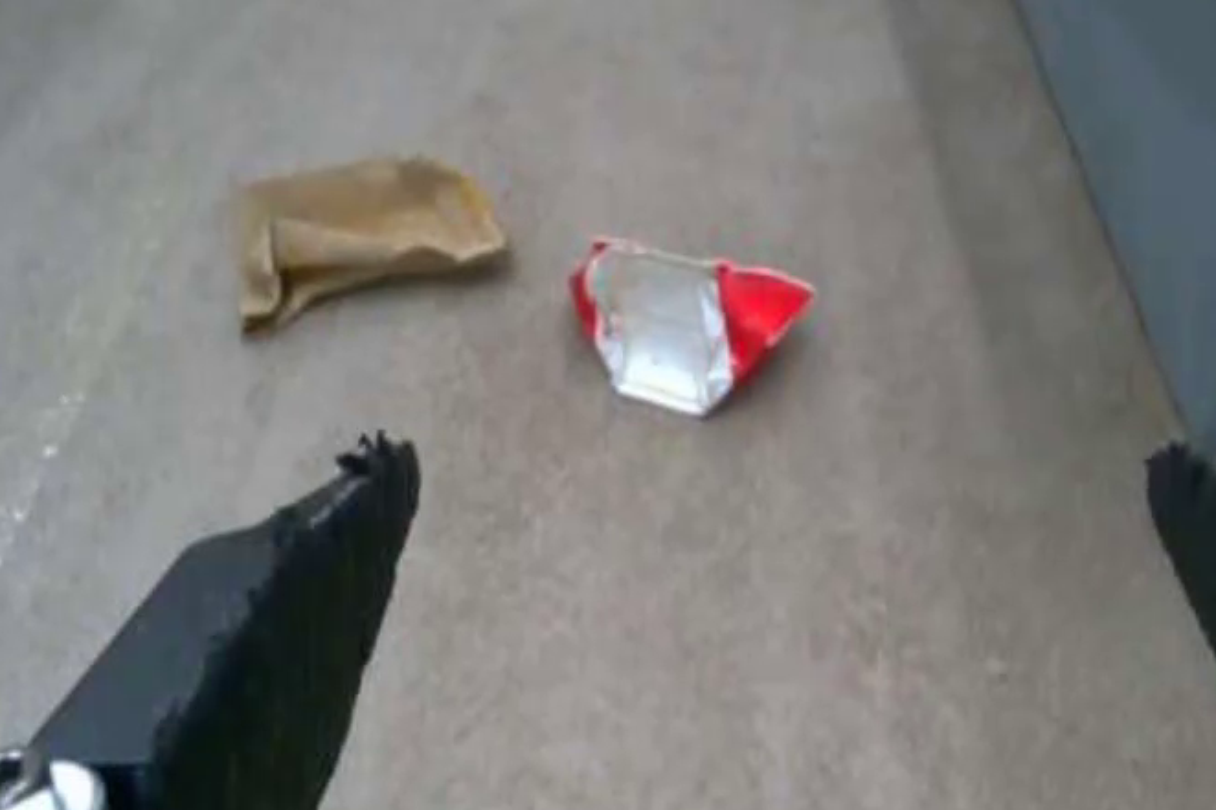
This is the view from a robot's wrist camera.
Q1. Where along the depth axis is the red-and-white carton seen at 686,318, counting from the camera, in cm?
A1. Maybe 54.7 cm.

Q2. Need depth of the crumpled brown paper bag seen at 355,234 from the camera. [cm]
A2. That's 60.2 cm.

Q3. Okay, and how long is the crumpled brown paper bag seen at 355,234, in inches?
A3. Around 6.5 in long.

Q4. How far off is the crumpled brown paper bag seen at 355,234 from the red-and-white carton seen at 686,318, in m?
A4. Around 0.238 m.

